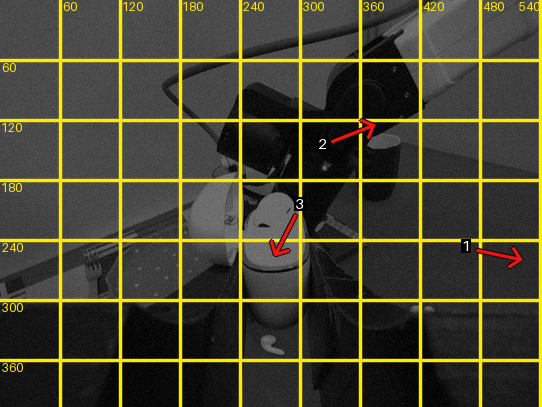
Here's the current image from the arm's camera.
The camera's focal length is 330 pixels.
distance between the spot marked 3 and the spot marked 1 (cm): 50.1
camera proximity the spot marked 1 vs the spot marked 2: spot marked 2
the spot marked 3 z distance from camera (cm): 10.2
